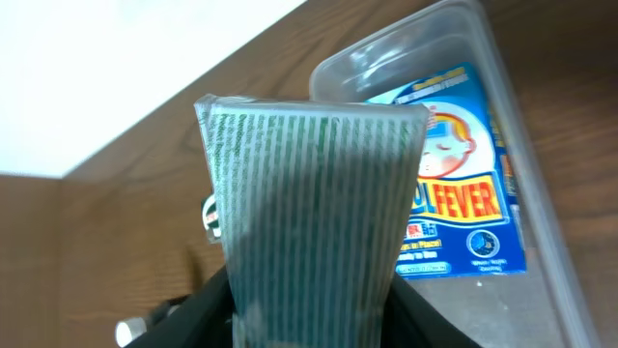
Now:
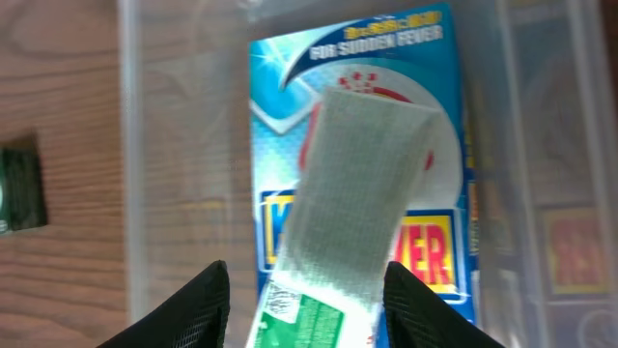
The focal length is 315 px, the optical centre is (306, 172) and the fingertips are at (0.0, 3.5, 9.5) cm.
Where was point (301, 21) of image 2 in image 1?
[388, 85]
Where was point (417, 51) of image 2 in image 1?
[456, 89]
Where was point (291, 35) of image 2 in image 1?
[383, 94]
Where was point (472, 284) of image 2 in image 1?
[513, 212]
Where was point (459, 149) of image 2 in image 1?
[490, 137]
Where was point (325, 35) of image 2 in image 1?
[403, 90]
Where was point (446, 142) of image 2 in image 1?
[481, 134]
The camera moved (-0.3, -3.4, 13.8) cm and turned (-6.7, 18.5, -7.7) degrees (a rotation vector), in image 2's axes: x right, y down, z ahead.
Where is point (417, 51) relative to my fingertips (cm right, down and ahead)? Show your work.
In image 1: (456, 89)
Lens distortion: small
With the camera's turn undone = (456, 89) rotated by (6.7, -18.5, 7.7) degrees = (359, 72)
Parallax in x = 359 - 417 = -58 px
Pixels from centre = 359 - 306 = 53 px
Depth = (focal length · move right - pixels from centre · move ahead) / parallax = (315 · (-0.3) - 53 · 13.8) / (-58) = (-94.5 - 731.4) / (-58) = -825.9 / (-58) = 14.2 cm
Right of the camera = (x - centre x) · depth / focal length = (417 - 306) · 14.2 / 315 = 5.0 cm
Down from the camera = (y - centre y) · depth / focal length = (51 - 172) · 14.2 / 315 = -5.5 cm
From the fingertips = (right, down, depth) - fingertips = (5.0, -5.5, 14.2) - (0.0, 3.5, 9.5) = (5.0, -9.0, 4.7) cm
Between the fingers? no
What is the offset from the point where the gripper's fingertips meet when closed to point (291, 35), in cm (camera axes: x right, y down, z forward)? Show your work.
In image 1: (383, 94)
Lens distortion: small, but there's too little parallax to triangulate reliably
Estimated depth ≈ 16.3 cm
Right of the camera = (x - centre x) · depth / focal length = (291 - 306) · 16.3 / 315 = -0.8 cm
Down from the camera = (y - centre y) · depth / focal length = (35 - 172) · 16.3 / 315 = -7.1 cm
From the fingertips = (right, down, depth) - fingertips = (-0.8, -7.1, 16.3) - (0.0, 3.5, 9.5) = (-0.8, -10.6, 6.8) cm
Between the fingers? no
